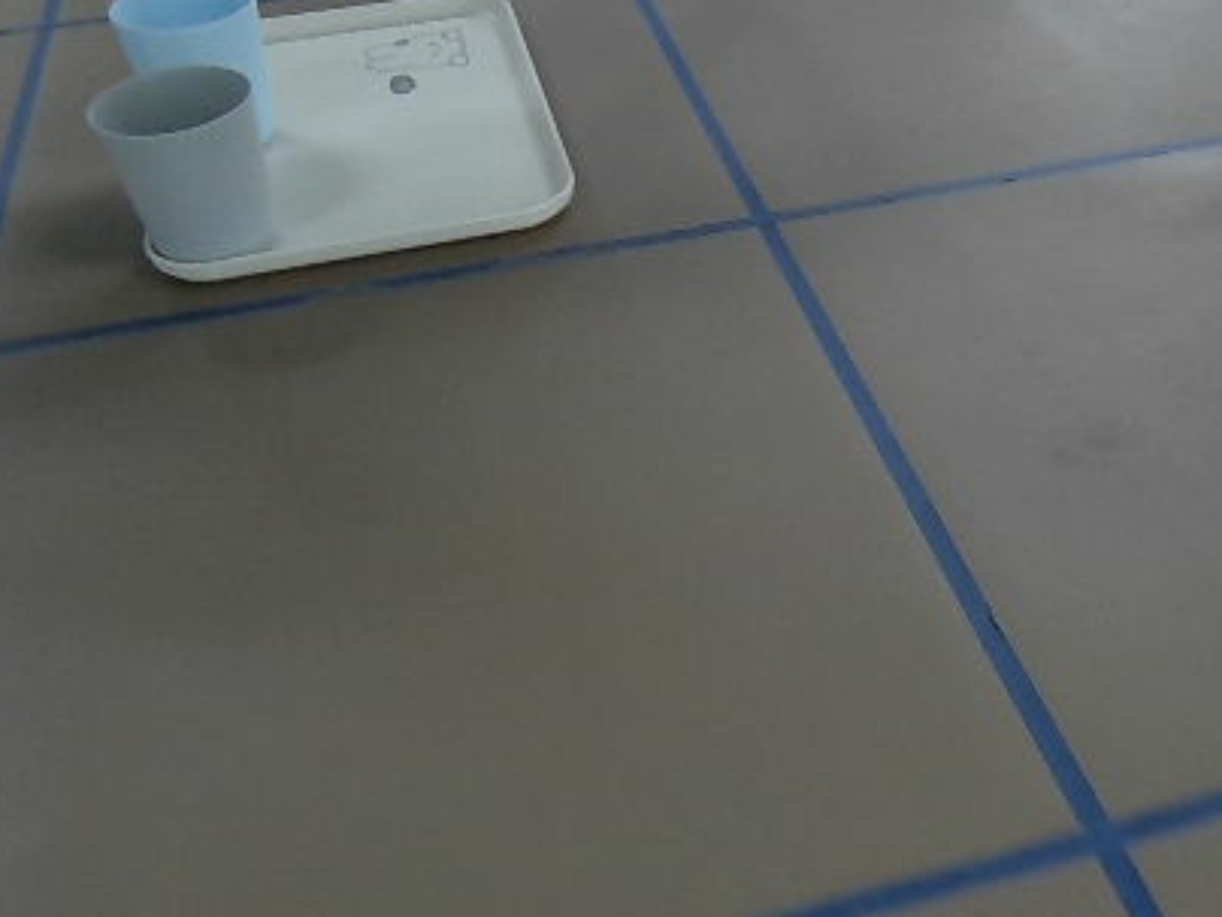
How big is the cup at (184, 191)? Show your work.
Physical size ≈ 9.7 cm
Endpoints: (163, 69), (197, 260)
Size in pixels = √((197 − 163)² + (260 − 69)²) = 194 px
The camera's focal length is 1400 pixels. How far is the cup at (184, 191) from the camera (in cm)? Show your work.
Depth = focal length × physical size ÷ size in pixels = 1400 × 9.7 ÷ 194 = 70.0 cm
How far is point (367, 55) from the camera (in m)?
0.91
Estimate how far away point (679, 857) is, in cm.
44.5
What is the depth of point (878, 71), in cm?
87.6
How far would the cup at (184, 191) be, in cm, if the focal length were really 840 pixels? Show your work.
Depth = focal length × physical size ÷ size in pixels = 840 × 9.7 ÷ 194 = 42.0 cm
